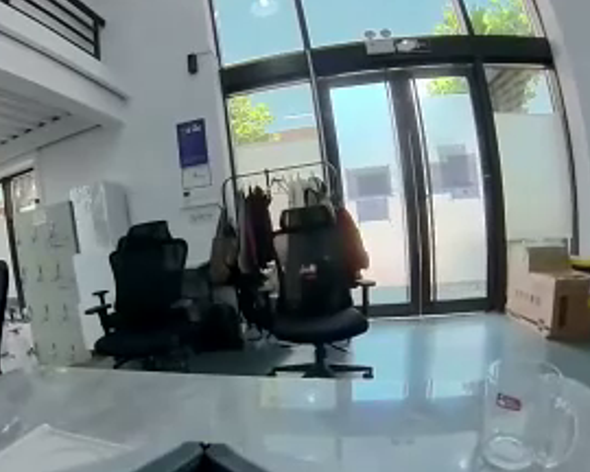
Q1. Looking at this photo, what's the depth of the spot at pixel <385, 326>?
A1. 2.91 metres

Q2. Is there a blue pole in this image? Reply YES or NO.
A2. NO

